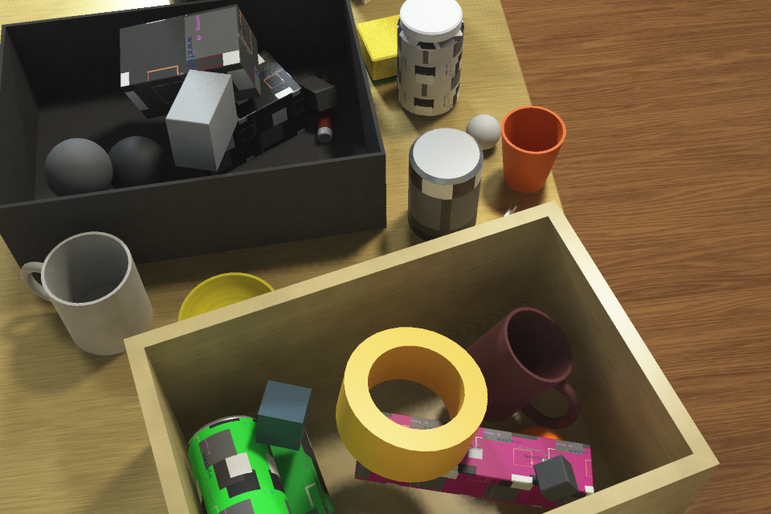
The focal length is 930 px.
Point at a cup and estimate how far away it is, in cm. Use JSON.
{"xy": [532, 137], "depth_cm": 103.2}
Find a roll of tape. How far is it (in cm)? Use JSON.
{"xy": [423, 366], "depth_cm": 76.0}
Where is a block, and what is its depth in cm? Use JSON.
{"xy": [318, 93], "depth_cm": 105.3}
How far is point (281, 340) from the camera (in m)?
0.802
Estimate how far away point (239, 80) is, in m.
0.968
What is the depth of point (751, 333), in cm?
181.5
